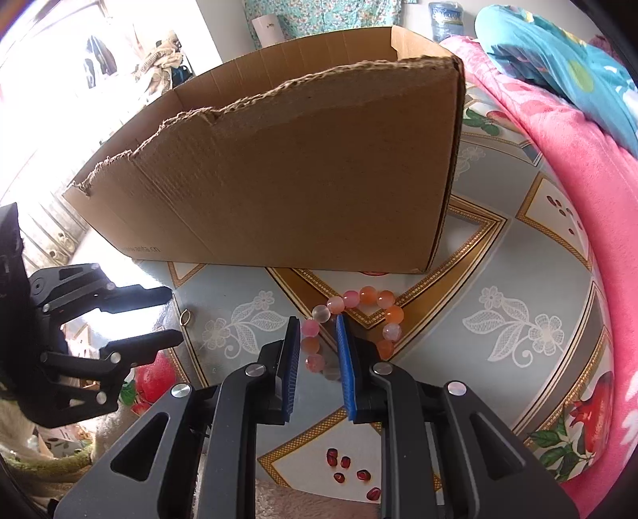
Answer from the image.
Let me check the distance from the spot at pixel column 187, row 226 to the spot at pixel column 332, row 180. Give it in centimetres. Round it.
10 centimetres

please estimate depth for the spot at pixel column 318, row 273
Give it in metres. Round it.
0.15 metres

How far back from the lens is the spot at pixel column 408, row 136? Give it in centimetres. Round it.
7 centimetres

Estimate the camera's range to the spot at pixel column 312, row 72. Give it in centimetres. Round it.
21 centimetres

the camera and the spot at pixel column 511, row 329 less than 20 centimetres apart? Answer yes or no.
yes

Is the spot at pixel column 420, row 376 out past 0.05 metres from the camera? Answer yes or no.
yes

